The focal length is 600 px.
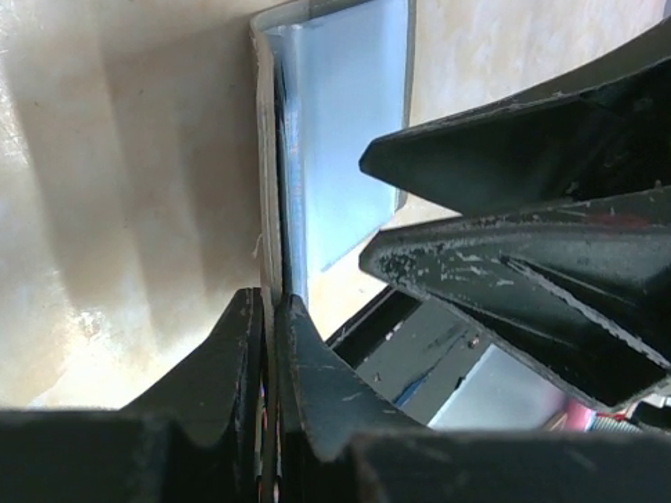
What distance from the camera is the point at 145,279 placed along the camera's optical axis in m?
0.176

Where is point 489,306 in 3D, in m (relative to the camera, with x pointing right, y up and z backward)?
(0.041, -0.014, -0.167)

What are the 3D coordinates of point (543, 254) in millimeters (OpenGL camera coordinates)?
(50, -1, -151)

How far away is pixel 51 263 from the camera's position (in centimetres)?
14.7

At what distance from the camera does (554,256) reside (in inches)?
5.97

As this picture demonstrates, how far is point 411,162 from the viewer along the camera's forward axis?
0.186 meters

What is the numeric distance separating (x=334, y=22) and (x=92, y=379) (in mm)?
138

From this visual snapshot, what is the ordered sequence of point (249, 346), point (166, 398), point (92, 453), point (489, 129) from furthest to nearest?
point (489, 129)
point (249, 346)
point (166, 398)
point (92, 453)

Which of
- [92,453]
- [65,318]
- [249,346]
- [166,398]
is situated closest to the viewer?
[92,453]

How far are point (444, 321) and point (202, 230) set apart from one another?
9.39 inches

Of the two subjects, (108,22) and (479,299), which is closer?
(108,22)

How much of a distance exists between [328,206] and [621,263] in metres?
0.109

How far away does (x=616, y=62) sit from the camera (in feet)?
0.572

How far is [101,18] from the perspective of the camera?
0.135m

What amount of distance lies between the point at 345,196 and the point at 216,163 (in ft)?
0.227

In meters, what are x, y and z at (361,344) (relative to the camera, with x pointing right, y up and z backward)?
(0.013, -0.049, -0.320)

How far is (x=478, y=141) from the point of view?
0.181 metres

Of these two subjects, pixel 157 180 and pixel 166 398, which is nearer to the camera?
pixel 166 398

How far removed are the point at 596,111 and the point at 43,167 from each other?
0.487 ft

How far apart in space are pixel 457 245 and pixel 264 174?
0.068m

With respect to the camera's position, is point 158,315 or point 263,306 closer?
point 263,306

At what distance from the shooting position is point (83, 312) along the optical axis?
0.528 feet

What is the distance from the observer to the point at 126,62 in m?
0.145
